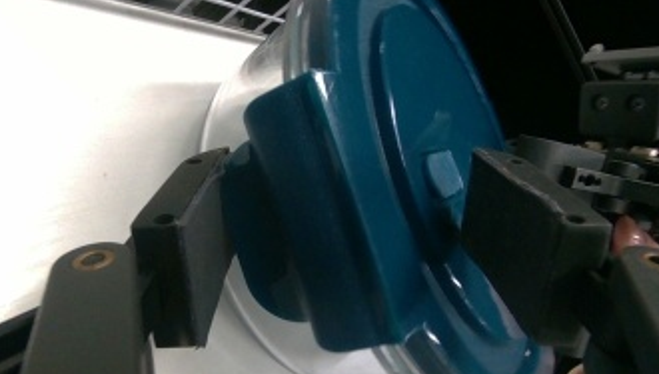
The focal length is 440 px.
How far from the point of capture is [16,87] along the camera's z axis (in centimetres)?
23.9

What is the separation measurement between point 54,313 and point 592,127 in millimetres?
273

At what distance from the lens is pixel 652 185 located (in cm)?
17.3

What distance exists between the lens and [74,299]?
6.1 centimetres

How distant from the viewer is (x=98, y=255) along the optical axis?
71mm

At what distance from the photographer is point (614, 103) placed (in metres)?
0.24

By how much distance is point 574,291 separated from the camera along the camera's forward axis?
0.275 ft

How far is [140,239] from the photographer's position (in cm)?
7.5

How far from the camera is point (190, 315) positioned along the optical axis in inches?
3.06

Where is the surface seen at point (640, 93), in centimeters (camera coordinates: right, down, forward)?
(16.0, -4.8, 22.5)

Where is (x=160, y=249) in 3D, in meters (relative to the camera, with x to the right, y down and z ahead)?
(-0.029, 0.011, 0.075)

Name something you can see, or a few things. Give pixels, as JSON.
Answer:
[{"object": "container", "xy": [398, 151]}]
